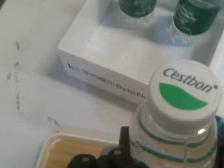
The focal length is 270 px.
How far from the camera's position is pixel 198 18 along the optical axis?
383 mm

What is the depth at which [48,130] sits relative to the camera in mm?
388

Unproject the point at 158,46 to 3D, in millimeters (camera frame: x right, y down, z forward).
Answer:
(77, -62, 448)

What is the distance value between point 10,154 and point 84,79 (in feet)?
0.49

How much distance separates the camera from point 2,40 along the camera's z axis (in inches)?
17.95

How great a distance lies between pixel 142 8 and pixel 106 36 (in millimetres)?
79

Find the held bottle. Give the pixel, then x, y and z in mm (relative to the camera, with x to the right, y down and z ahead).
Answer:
(179, 132), at (32, 23, 127)

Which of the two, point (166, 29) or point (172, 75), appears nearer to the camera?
point (172, 75)

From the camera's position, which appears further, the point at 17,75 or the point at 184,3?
the point at 17,75

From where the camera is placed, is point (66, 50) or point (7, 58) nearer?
point (66, 50)

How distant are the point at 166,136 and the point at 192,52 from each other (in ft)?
1.11

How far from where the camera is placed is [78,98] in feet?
1.34

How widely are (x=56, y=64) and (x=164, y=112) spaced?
338mm

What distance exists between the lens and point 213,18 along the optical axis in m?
0.39

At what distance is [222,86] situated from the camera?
1.362 feet

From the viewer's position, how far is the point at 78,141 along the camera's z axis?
1.241 feet

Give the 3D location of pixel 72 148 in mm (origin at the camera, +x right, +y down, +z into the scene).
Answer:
(-56, 91, 373)

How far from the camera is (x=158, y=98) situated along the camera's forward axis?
0.12 metres
